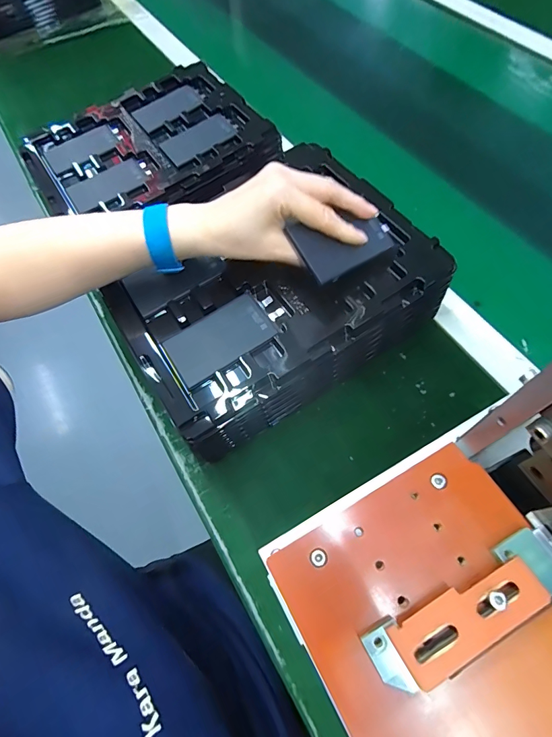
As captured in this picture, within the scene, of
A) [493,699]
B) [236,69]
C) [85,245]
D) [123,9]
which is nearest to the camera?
[493,699]

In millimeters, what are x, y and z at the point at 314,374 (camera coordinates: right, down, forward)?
(36, 5, 361)

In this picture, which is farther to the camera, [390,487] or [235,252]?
[235,252]

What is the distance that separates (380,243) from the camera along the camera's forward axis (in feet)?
1.131

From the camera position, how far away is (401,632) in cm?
19.6

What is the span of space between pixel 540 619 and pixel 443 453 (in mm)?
91

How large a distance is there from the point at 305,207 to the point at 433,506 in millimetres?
227

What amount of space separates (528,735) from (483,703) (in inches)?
0.85

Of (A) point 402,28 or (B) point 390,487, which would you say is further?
(A) point 402,28

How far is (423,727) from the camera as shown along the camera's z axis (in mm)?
187

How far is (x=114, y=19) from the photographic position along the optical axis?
29.99 inches

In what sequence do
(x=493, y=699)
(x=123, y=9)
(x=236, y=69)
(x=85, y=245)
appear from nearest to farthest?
1. (x=493, y=699)
2. (x=85, y=245)
3. (x=123, y=9)
4. (x=236, y=69)

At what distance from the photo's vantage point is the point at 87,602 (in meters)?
0.203

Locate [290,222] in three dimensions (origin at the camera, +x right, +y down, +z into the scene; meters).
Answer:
(0.012, -0.117, 0.317)

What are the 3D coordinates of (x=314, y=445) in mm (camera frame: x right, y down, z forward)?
(35, 72, 366)

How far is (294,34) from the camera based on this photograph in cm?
88.6

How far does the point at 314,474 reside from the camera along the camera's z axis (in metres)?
0.354

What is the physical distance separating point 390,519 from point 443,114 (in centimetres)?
86.2

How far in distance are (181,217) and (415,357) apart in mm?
255

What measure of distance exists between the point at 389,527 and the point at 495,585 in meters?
0.057

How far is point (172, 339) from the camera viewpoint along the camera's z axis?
0.340 metres

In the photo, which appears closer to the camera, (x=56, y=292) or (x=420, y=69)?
(x=56, y=292)

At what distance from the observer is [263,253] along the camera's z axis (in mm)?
326
